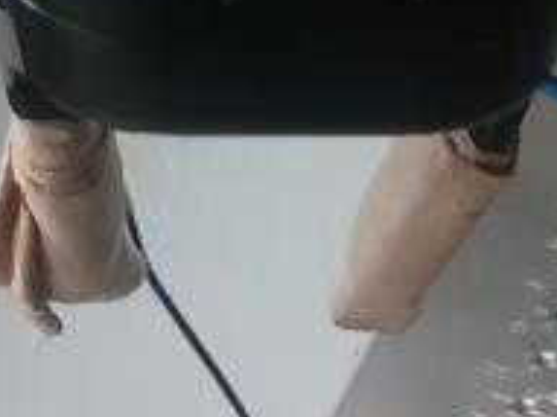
camera depth of point [284, 328] (inches) ... 44.2
Euclidean distance point [258, 252] to point [319, 173] (inches) ... 5.6
point [549, 167] z-depth (inches) ... 15.3
depth to point [319, 173] (inches) ... 48.6
